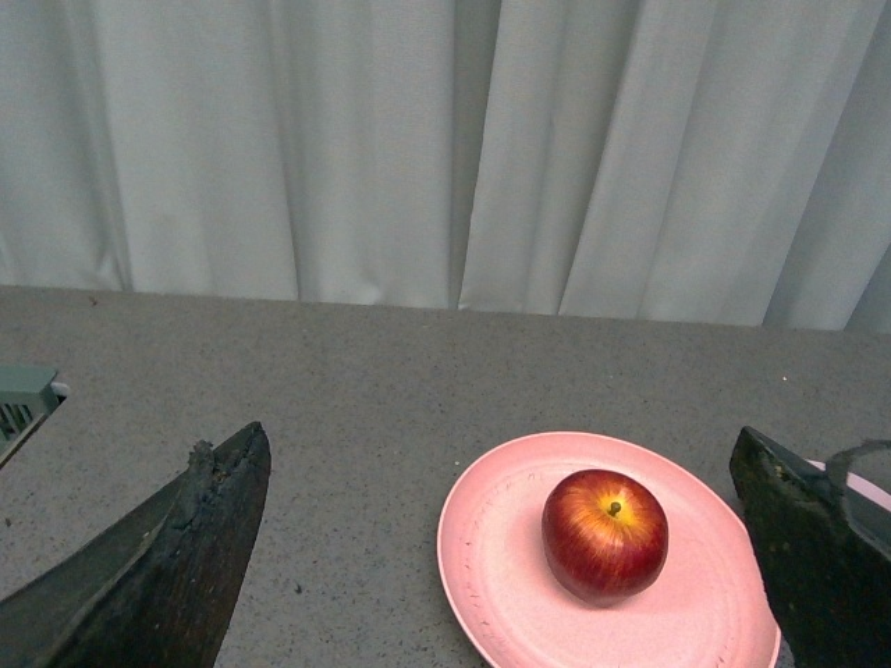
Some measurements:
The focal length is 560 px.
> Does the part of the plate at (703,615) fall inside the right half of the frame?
yes
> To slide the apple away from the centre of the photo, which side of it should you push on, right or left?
left
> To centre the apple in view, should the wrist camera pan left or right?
right
